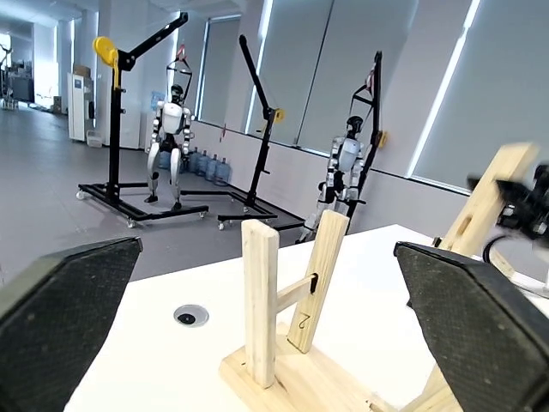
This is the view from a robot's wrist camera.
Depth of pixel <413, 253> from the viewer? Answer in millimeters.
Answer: 85
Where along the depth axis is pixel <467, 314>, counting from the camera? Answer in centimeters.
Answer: 6.2
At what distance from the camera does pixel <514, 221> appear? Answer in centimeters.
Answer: 29.6
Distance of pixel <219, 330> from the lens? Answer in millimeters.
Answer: 434
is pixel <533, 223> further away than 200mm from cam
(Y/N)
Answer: Y
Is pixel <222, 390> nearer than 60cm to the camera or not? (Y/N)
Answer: Y
